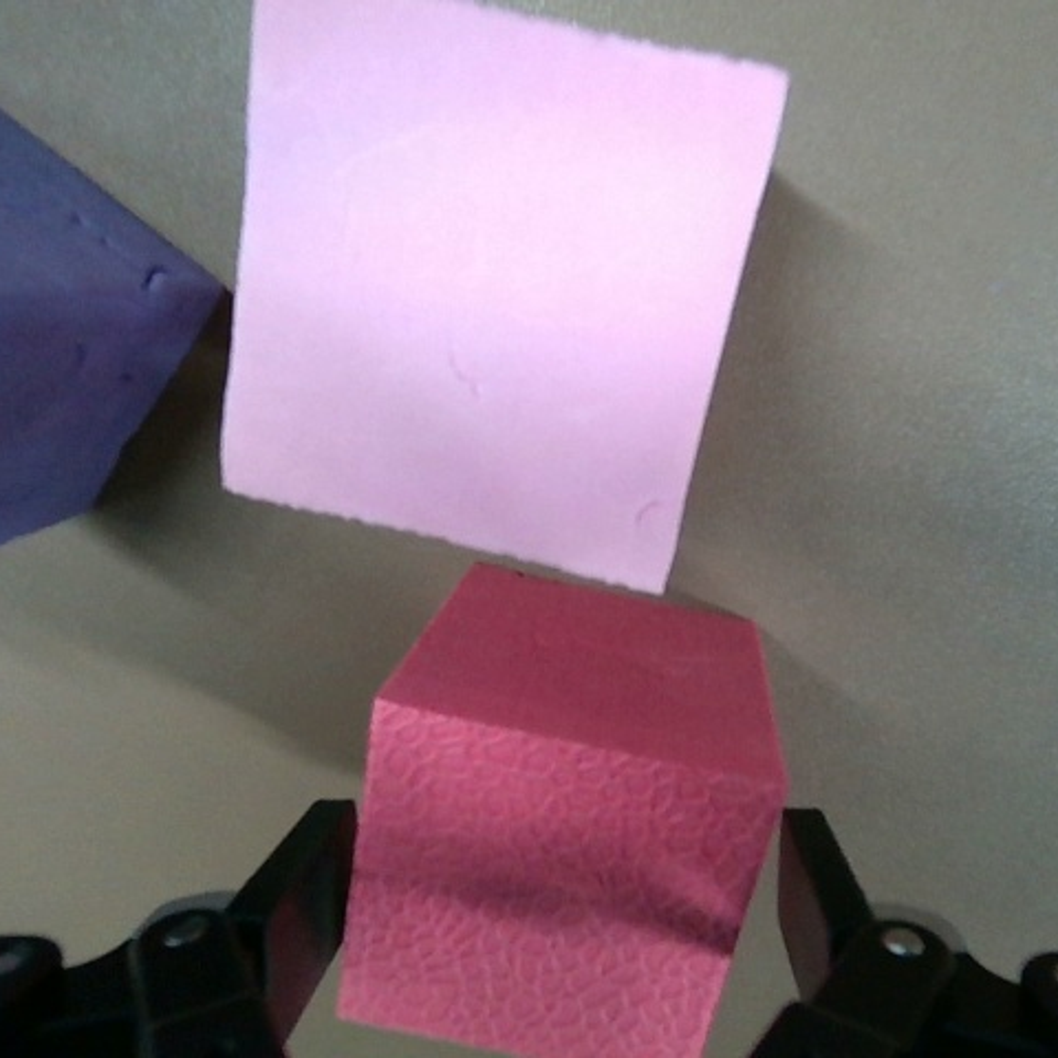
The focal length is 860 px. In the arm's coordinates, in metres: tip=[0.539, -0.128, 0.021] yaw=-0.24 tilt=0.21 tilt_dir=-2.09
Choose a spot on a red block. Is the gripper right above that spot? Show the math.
Red block: pixel (571, 851)
Spot straight below the gripper: (568, 861)
Gap right in the picture ≈ 0.005 m
Gap up in the picture ≈ 0.027 m
Picture right, in the arm's axes = (cos(yaw), sin(yaw)) = (cos(-0.24), sin(-0.24)) = (0.971, -0.238)
Picture up, in the arm's axes = (-sin(yaw), cos(yaw)) = (0.238, 0.971)
Move = gap right × picture right + gap up × picture up = 0.005 × (0.971, -0.238) + 0.027 × (0.238, 0.971) = (0.011, 0.025) m
Target = tip + move = (0.539, -0.128) + (0.011, 0.025) = (0.550, -0.103) m
Length of the move = √(0.011² + 0.025²) = 0.027 m
Lined up (within 0.02 m)? 0.027 ≥ 0.02, so no
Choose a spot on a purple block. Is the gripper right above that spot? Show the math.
Purple block: pixel (20, 375)
Spot straight below the gripper: (568, 861)
Gap right in the picture ≈ -0.074 m
Gap up in the picture ≈ 0.096 m
Picture right, in the arm's axes = (cos(yaw), sin(yaw)) = (cos(-0.24), sin(-0.24)) = (0.971, -0.238)
Picture up, in the arm's axes = (-sin(yaw), cos(yaw)) = (0.238, 0.971)
Move = gap right × picture right + gap up × picture up = -0.074 × (0.971, -0.238) + 0.096 × (0.238, 0.971) = (-0.049, 0.111) m
Target = tip + move = (0.539, -0.128) + (-0.049, 0.111) = (0.490, -0.017) m
Length of the move = √((-0.049)² + 0.111²) = 0.121 m
Lined up (within 0.02 m)? 0.121 ≥ 0.02, so no
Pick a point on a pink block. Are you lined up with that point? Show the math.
Pink block: pixel (497, 289)
Spot straight below the gripper: (568, 861)
Gap right in the picture ≈ 0.000 m
Gap up in the picture ≈ 0.106 m
Picture right, in the arm's axes = (cos(yaw), sin(yaw)) = (cos(-0.24), sin(-0.24)) = (0.971, -0.238)
Picture up, in the arm's axes = (-sin(yaw), cos(yaw)) = (0.238, 0.971)
Move = gap right × picture right + gap up × picture up = 0.000 × (0.971, -0.238) + 0.106 × (0.238, 0.971) = (0.025, 0.103) m
Target = tip + move = (0.539, -0.128) + (0.025, 0.103) = (0.564, -0.025) m
Length of the move = √(0.025² + 0.103²) = 0.106 m
Lined up (within 0.02 m)? 0.106 ≥ 0.02, so no
